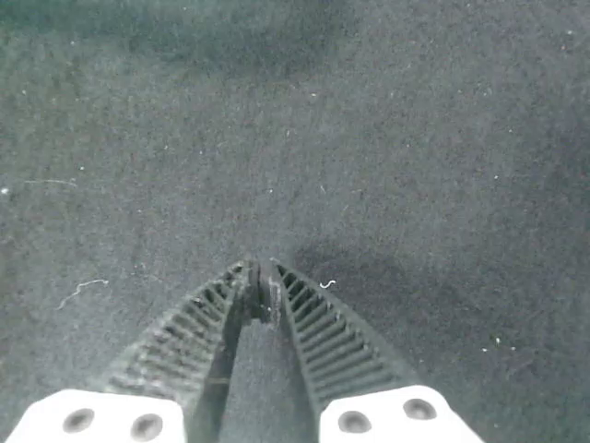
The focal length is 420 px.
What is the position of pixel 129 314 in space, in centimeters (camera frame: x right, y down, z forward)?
(-5.4, 3.3, 14.2)

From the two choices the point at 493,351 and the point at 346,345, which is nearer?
the point at 346,345

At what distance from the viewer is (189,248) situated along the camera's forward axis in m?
0.142

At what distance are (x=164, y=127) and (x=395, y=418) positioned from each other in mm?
116

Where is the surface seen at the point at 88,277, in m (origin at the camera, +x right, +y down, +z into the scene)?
(-0.069, 0.021, 0.144)

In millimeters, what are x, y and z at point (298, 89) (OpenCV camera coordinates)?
(3, -43, 144)

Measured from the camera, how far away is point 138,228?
0.472ft

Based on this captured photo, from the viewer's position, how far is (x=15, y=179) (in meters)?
0.148

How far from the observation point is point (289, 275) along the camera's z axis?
118mm

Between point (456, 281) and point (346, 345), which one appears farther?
point (456, 281)

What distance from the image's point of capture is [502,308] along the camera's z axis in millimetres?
136

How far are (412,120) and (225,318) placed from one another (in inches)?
3.56

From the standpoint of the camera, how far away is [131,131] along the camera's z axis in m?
0.147

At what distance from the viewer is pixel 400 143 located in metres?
0.141

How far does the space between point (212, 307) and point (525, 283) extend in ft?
0.331

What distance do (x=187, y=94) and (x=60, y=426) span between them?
110 mm

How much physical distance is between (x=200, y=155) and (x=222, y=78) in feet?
0.092

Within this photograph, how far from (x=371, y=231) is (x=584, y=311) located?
2.84 inches

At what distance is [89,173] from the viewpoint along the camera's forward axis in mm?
146

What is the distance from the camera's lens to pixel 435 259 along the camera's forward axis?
0.138m
